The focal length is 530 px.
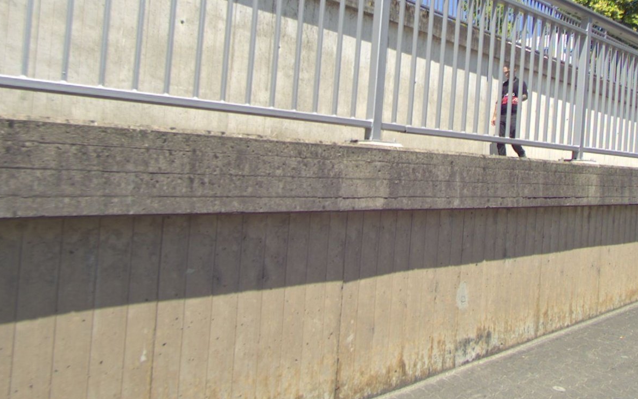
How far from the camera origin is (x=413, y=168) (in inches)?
119

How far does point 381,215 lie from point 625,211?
3.19 m

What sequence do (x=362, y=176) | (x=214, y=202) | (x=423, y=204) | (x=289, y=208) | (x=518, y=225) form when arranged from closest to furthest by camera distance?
(x=214, y=202) → (x=289, y=208) → (x=362, y=176) → (x=423, y=204) → (x=518, y=225)

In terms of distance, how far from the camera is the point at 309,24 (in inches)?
106

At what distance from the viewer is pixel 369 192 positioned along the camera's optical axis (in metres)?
2.83

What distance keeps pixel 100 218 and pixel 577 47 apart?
398 cm

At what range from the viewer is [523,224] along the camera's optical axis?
3.91 metres

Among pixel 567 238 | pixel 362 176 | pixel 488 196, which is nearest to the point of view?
pixel 362 176

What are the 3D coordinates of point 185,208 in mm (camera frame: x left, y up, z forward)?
(541, -32, 2240)

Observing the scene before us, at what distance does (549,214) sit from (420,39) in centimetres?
183

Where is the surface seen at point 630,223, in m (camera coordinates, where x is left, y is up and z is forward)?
(-3.02, -0.23, 4.99)

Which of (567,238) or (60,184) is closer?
(60,184)

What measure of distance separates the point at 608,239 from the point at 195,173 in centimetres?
403

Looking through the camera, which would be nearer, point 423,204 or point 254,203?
point 254,203

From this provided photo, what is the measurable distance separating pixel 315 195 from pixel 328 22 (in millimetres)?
905

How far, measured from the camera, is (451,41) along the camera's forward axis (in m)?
3.34

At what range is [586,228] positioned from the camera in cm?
449

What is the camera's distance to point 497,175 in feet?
11.5

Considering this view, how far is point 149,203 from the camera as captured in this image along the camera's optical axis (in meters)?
2.15

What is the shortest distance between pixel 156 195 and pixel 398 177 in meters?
1.35

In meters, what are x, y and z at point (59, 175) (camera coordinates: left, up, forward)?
(0.91, 0.08, 1.97)

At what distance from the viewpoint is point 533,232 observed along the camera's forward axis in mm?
3966

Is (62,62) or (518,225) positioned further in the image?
(62,62)
